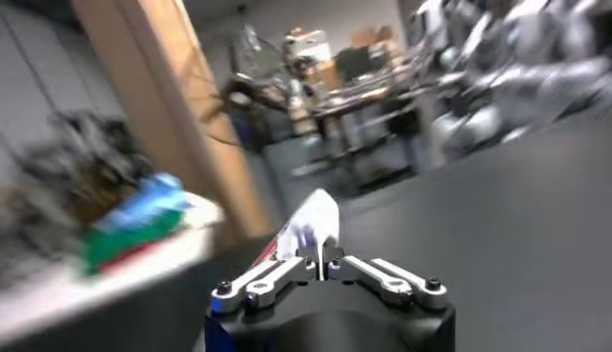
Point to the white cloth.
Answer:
(313, 222)

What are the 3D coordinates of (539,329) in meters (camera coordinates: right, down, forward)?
(0.208, 0.136, 0.277)

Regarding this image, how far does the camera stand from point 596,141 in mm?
539

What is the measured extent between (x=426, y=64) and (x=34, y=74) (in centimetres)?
493.2

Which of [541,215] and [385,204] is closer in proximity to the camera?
[541,215]

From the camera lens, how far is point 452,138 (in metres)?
2.799

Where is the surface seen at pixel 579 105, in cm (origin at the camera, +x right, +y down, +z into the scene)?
(141.8, -37.0, 161.0)

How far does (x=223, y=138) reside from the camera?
65.03 inches

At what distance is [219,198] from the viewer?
108.3cm

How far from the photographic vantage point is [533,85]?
1539mm

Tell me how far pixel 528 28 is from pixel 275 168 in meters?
3.349

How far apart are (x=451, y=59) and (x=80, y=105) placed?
5.111 m

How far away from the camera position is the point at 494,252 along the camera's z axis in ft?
1.258

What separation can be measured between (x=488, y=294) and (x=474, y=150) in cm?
278.1

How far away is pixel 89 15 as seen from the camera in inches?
52.48

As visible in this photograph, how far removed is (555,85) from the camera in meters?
1.609

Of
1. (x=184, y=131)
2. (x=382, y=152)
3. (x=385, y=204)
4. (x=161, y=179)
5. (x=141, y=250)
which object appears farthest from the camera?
(x=382, y=152)

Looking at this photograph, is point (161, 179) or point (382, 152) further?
point (382, 152)
